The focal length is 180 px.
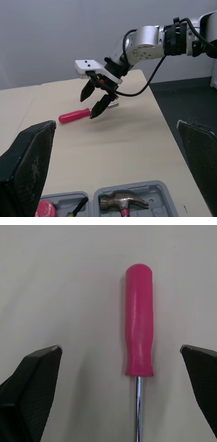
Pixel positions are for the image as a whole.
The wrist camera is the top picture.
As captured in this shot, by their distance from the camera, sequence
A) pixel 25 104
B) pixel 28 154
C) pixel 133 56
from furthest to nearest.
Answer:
pixel 25 104, pixel 133 56, pixel 28 154

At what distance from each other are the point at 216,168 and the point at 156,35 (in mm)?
322

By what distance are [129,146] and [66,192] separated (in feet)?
0.511

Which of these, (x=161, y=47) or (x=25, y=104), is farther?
(x=25, y=104)

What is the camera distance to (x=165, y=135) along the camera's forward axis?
1.301 feet

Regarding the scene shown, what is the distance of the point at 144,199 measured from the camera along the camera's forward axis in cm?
28.5

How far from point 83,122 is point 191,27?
1.037 ft

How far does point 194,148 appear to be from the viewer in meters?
0.086

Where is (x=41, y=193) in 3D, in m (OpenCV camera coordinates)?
(-0.029, 0.037, 0.075)

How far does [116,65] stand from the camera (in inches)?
15.62

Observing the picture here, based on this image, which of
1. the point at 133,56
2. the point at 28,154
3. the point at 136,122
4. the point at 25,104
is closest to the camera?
the point at 28,154

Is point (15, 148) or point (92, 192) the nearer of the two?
point (15, 148)

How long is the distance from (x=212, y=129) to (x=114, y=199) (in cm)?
24.5

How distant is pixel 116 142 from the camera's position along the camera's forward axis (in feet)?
1.307

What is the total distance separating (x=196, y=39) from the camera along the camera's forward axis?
12.44 inches

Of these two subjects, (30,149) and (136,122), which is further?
(136,122)

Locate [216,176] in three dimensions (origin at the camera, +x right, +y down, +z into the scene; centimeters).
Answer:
(4.2, 2.6, 7.0)

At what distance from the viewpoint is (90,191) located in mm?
313

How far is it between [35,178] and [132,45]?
34.0 cm

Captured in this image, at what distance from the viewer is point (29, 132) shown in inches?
2.95

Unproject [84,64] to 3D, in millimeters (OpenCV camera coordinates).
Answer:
(-50, -93, 377)

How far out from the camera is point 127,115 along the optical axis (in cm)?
46.5

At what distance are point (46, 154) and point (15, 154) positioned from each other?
2.1 cm
